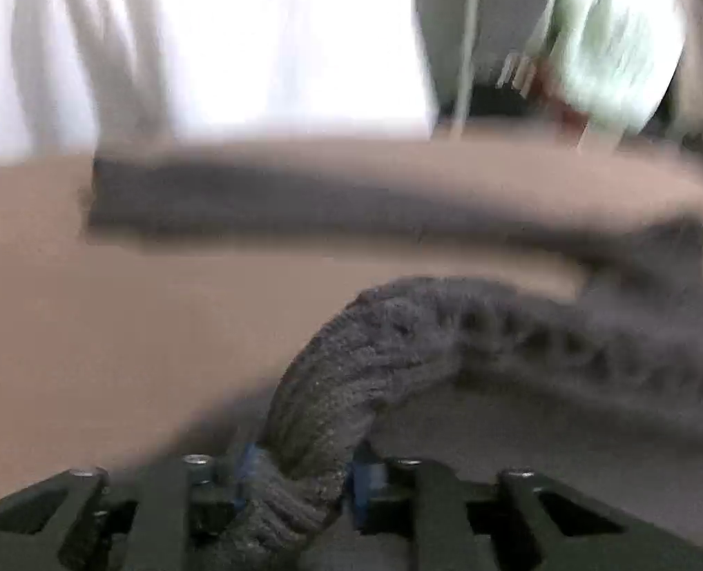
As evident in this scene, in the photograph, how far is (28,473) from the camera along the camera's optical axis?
20.4 centimetres

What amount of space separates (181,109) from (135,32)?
119 millimetres

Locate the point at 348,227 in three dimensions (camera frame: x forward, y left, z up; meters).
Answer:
(0.363, 0.002, 0.041)

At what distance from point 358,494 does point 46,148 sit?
26.83 inches

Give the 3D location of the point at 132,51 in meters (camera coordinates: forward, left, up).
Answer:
(0.546, 0.257, 0.294)

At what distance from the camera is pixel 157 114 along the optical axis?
582 mm

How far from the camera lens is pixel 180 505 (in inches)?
3.12

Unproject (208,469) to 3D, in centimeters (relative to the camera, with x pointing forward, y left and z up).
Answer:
(10.0, 3.0, -3.8)

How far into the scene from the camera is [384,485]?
0.335ft

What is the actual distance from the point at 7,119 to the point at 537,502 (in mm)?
743

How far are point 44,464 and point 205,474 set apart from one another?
171 millimetres

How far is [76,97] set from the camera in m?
0.570

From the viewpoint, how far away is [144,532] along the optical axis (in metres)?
0.069

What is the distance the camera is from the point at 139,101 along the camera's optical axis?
578mm

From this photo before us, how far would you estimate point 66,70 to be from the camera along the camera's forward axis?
54.6 centimetres

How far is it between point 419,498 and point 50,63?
2.221ft

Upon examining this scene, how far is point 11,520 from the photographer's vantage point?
6.8cm
